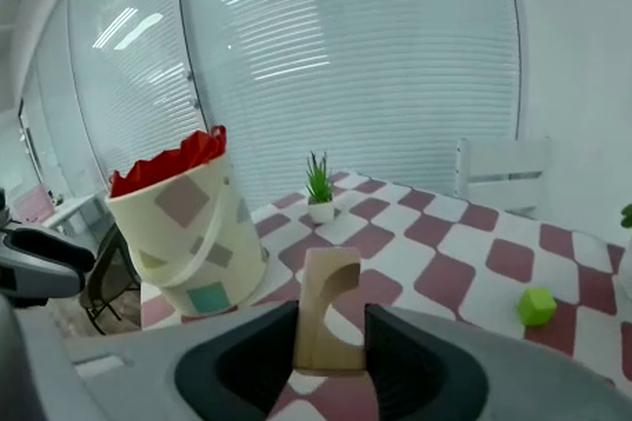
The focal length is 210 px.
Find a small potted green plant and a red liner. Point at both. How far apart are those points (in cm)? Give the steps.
Small potted green plant: at (319, 178), depth ~ 39.7 cm
Red liner: at (175, 162), depth ~ 28.8 cm
Gap across the image ~ 23.0 cm
Depth gap = 39.7 - 28.8 = 10.9 cm
Straight-line distance = sqrt(gap across the image**2 + depth gap**2) = sqrt(23.0**2 + 10.9**2) = 25.5 cm
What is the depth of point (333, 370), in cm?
8.4
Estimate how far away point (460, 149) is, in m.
0.530
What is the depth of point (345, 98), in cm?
60.2
